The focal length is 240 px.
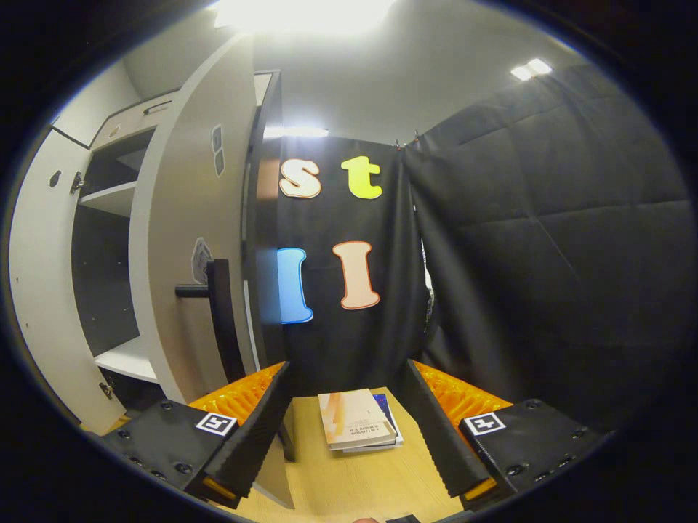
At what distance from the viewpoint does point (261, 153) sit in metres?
0.329

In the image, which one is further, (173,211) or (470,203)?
(470,203)

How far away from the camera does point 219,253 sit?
0.215 m

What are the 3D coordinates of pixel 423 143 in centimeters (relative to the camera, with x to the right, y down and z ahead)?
(35.8, -64.9, 94.5)

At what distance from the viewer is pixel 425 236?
99.9cm

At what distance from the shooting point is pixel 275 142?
0.489 meters

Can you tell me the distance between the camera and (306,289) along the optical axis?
2.760 ft

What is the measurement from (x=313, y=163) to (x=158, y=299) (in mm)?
1018

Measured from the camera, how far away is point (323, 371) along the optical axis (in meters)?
0.821

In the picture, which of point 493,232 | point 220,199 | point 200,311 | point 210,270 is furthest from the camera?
point 493,232

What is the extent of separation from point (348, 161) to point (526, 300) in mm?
995

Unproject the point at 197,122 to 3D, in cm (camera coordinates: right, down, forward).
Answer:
(-11.5, -12.2, 11.8)

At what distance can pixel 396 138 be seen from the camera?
1.210 meters

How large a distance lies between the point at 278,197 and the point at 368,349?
795 millimetres

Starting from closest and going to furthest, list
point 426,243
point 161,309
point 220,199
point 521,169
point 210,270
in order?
point 161,309
point 210,270
point 220,199
point 521,169
point 426,243

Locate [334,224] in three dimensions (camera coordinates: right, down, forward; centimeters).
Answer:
(-5.8, -17.1, 93.8)

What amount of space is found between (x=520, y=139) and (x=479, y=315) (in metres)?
0.706

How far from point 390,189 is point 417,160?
0.718 ft

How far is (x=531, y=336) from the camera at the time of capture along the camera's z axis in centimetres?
51.4

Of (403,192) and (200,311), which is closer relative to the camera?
(200,311)

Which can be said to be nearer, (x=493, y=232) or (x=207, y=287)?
(x=207, y=287)

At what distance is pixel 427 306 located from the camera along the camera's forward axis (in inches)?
39.78

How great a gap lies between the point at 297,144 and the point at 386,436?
1.301 metres
